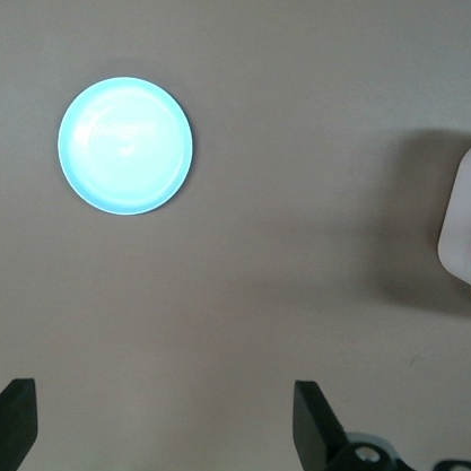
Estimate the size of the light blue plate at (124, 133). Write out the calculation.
Real size ≈ 18.5 cm
Edge pixels: (124, 77), (124, 214)
Size in pixels = 214 − 77 = 137 px
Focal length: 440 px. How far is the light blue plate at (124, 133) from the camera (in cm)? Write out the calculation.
Distance = focal length × real size ÷ size in pixels = 440 × 18.5 ÷ 137 = 59.4 cm
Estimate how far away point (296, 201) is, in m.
0.622
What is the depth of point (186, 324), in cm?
65.8
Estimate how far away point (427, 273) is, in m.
0.635
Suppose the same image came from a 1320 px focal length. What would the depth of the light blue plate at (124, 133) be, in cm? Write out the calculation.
Distance = focal length × real size ÷ size in pixels = 1320 × 18.5 ÷ 137 = 178.2 cm
